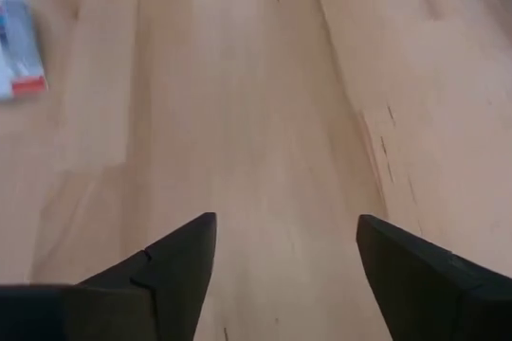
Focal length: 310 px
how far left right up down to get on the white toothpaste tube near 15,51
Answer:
0.179 meters left, then 0.060 meters up
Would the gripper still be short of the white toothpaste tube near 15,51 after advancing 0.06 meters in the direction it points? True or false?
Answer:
True
